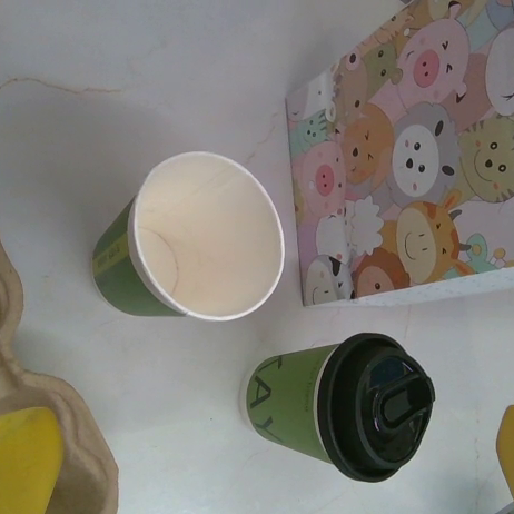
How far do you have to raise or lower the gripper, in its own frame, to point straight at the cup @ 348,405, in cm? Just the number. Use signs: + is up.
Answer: -10.6
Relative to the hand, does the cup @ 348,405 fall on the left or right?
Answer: right
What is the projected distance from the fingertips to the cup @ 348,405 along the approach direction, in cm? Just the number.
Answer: 12.0
